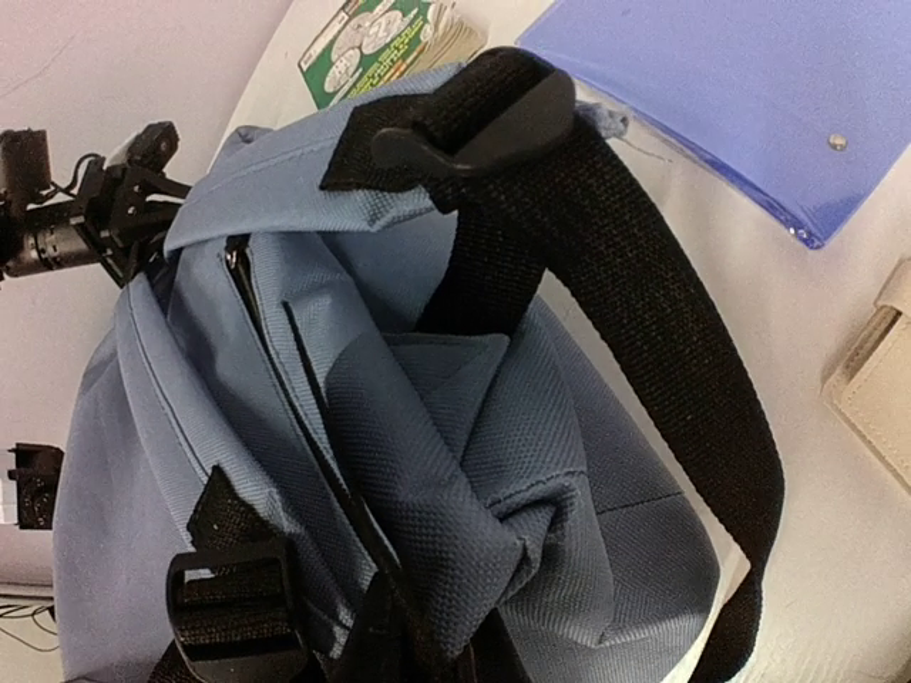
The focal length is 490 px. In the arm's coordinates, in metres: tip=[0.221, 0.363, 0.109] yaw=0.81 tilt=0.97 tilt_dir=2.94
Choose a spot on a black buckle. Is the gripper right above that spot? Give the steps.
Black buckle: at (276, 658)
Spot straight below the gripper: (456, 587)
Gap right in the picture ≈ -0.027 m
Gap up in the picture ≈ -0.017 m
Picture right, in the arm's axes = (cos(yaw), sin(yaw)) = (cos(0.81), sin(0.81)) = (0.689, 0.724)
Picture up, in the arm's axes = (-sin(yaw), cos(yaw)) = (-0.724, 0.689)
Move = gap right × picture right + gap up × picture up = -0.027 × (0.689, 0.724) + (-0.017) × (-0.724, 0.689) = (-0.006, -0.031) m
Target = tip + move = (0.221, 0.363) + (-0.006, -0.031) = (0.215, 0.332) m
Distance to move = √((-0.006)² + (-0.031)²) = 0.032 m
Lined up (within 0.02 m)? 0.032 ≥ 0.02, so no
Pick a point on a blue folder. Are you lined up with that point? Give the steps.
Blue folder: at (786, 93)
Spot straight below the gripper: (456, 587)
Gap right in the picture ≈ 0.107 m
Gap up in the picture ≈ 0.166 m
Picture right, in the arm's axes = (cos(yaw), sin(yaw)) = (cos(0.81), sin(0.81)) = (0.689, 0.724)
Picture up, in the arm's axes = (-sin(yaw), cos(yaw)) = (-0.724, 0.689)
Move = gap right × picture right + gap up × picture up = 0.107 × (0.689, 0.724) + 0.166 × (-0.724, 0.689) = (-0.046, 0.192) m
Target = tip + move = (0.221, 0.363) + (-0.046, 0.192) = (0.175, 0.555) m
Distance to move = √((-0.046)² + 0.192²) = 0.197 m
Lined up (within 0.02 m)? 0.197 ≥ 0.02, so no
